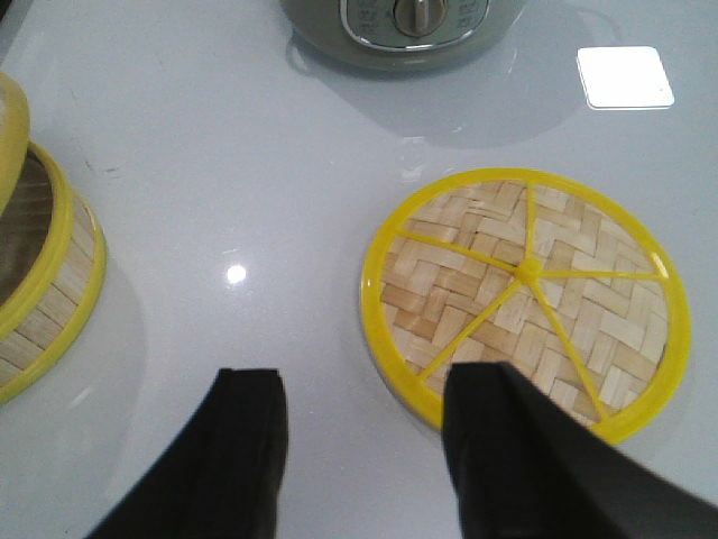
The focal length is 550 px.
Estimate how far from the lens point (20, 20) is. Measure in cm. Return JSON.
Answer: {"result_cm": 59.0}
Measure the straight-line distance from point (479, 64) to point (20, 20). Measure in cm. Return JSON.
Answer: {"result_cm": 48.2}
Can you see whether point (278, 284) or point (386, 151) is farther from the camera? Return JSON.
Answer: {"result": "point (386, 151)"}
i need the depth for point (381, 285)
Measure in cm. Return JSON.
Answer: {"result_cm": 39.1}
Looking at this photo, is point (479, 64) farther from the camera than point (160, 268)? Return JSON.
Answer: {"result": true}
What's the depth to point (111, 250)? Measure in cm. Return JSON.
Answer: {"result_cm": 43.8}
